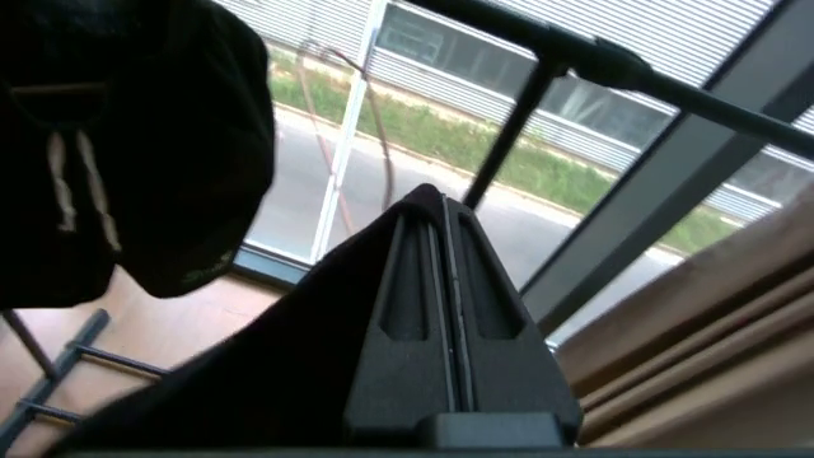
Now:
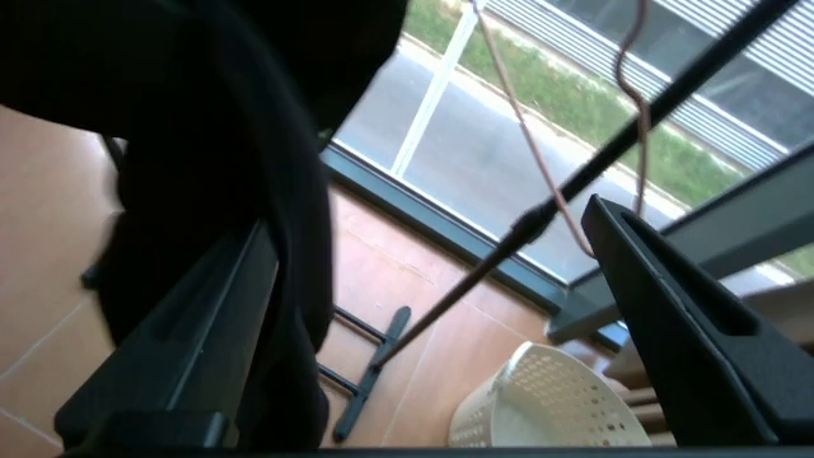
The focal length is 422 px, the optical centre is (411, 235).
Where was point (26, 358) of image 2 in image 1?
out of view
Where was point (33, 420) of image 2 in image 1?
out of view
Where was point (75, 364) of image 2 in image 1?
out of view
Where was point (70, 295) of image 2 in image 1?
out of view
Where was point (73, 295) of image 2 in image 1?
out of view
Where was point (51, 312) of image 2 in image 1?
out of view
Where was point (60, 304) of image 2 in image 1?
out of view
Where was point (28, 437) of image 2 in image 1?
out of view
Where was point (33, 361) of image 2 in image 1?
out of view
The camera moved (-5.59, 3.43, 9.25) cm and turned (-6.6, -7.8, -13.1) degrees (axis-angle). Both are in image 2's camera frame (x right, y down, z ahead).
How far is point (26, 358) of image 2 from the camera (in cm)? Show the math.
In image 1: out of view, so can't triangulate
Depth: about 85.2 cm
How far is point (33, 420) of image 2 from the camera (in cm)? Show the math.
In image 1: out of view, so can't triangulate
Depth: about 81.9 cm
